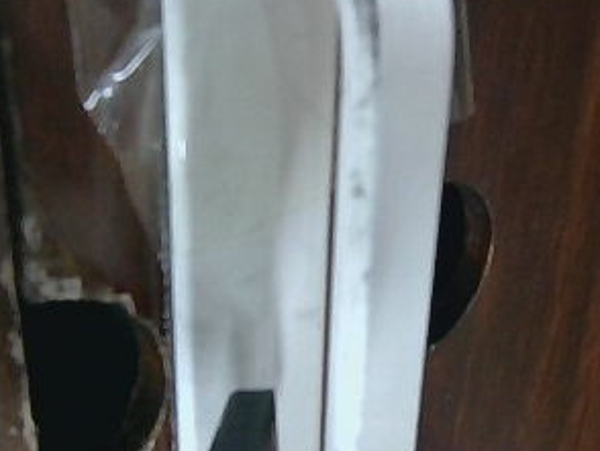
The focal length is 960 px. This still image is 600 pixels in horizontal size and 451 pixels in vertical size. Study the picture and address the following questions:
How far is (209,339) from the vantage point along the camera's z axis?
0.15 m

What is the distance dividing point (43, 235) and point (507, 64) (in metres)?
0.09

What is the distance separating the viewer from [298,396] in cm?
16.8

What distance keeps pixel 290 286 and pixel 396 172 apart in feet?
0.15

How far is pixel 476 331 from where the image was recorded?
21.2cm

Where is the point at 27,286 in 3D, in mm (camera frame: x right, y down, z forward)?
(-37, 8, 136)

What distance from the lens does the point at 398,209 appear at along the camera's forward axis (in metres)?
0.12

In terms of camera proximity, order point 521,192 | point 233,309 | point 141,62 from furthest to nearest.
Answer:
point 521,192 > point 233,309 > point 141,62

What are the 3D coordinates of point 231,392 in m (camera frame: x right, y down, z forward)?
(-0.011, 0.027, 0.158)

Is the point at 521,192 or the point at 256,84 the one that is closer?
the point at 256,84

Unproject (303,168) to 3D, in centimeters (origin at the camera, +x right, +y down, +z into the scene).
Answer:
(0.1, -0.9, 14.8)

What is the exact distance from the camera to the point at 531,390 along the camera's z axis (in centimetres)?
23.7

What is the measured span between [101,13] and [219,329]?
53mm

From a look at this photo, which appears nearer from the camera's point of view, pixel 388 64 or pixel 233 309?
pixel 388 64

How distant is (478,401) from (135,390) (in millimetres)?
94

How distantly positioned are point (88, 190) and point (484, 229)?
0.310 feet

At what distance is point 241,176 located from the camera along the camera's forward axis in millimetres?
143

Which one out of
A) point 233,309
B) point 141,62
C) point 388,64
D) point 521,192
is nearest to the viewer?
point 388,64

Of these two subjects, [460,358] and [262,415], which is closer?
[262,415]

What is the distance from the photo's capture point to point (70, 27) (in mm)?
123

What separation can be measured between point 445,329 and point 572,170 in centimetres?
4.6

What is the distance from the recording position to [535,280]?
21.8 centimetres

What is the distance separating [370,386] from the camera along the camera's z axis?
5.19 inches
